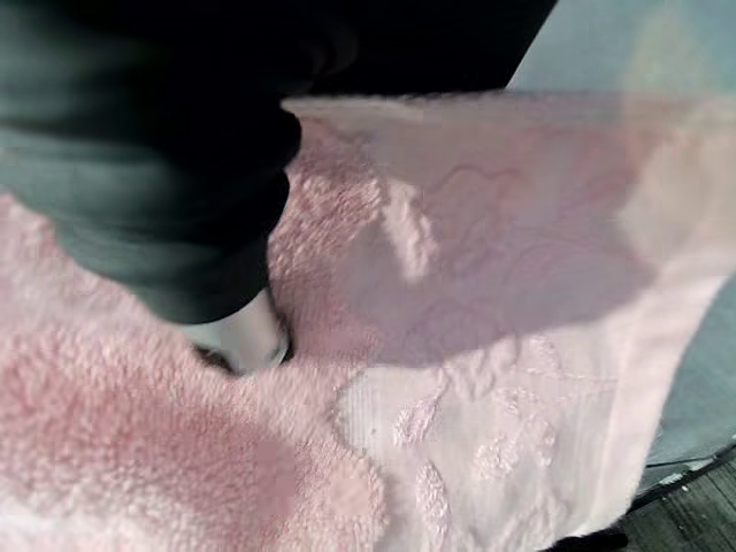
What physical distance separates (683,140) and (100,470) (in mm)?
223

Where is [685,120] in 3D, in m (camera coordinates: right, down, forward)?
(0.122, -0.063, 0.130)

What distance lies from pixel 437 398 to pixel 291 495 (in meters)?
0.06

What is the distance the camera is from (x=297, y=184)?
100 mm

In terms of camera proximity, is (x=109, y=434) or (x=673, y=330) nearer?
(x=109, y=434)

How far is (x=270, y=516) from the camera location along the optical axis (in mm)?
117

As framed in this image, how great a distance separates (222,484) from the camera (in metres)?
0.11

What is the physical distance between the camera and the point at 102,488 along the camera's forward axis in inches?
4.01

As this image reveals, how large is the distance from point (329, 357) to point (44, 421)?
0.261 feet

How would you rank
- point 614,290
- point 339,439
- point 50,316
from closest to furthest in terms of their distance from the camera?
point 50,316 → point 339,439 → point 614,290

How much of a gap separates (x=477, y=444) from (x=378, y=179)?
121mm

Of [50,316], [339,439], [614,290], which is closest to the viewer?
[50,316]

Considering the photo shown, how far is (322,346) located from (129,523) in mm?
75

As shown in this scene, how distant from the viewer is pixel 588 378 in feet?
0.61

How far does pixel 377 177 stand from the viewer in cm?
10.9

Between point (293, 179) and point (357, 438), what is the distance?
9.2cm

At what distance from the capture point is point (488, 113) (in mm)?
113

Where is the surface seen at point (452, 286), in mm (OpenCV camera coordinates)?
(38, -2, 133)

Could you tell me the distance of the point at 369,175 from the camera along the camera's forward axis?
0.11 metres

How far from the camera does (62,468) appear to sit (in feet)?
0.32

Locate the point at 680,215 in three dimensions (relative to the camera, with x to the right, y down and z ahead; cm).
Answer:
(13.5, -3.1, 14.7)

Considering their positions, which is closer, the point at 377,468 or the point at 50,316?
the point at 50,316

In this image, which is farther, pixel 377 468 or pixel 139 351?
pixel 377 468
